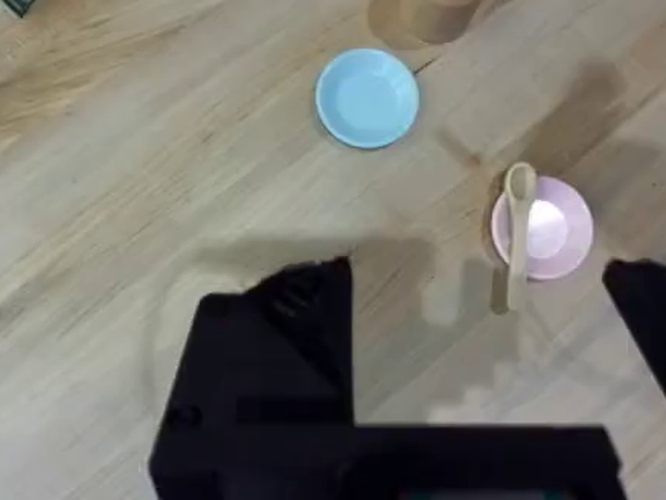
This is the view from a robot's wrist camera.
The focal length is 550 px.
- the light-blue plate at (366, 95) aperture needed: 7.9 cm.
